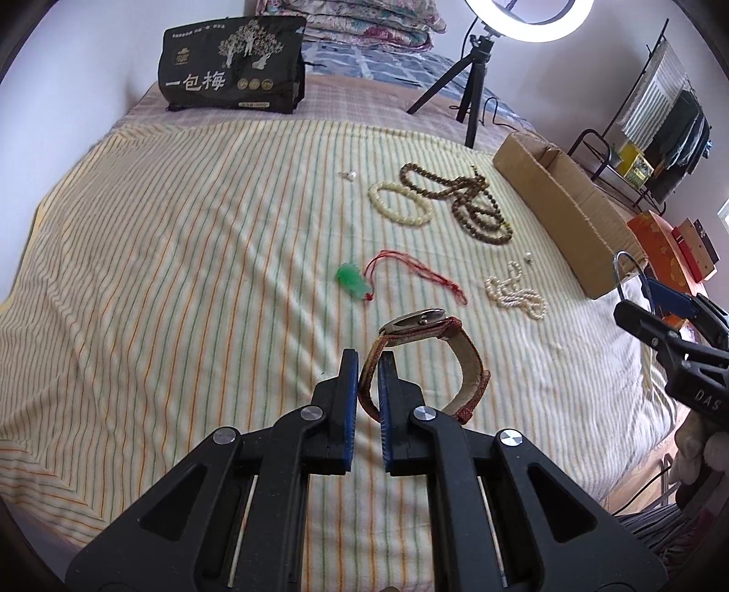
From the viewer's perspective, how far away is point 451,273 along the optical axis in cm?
23.4

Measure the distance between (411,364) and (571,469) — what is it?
187 mm

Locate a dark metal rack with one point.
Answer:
(606, 154)

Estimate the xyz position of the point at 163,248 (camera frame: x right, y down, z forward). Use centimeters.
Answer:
(-16.4, -3.1, 18.4)

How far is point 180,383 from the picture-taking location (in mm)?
142

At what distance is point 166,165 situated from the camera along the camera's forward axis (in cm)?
22.8

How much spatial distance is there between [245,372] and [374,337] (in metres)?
0.089

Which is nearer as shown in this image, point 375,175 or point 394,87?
point 375,175

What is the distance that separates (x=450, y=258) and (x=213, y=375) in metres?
0.210

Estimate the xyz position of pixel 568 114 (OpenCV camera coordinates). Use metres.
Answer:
(1.543, -1.318, 1.398)

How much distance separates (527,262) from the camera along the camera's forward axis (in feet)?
0.883

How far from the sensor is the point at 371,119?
366 millimetres

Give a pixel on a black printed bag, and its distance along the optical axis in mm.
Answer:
(232,63), 263 mm

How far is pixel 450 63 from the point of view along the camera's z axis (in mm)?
1046

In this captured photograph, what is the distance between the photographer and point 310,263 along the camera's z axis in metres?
0.209

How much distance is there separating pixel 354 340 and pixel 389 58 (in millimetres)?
1035

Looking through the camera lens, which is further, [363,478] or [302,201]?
[302,201]

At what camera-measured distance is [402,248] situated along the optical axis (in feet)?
0.774

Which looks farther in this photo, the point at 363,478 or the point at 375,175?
the point at 375,175
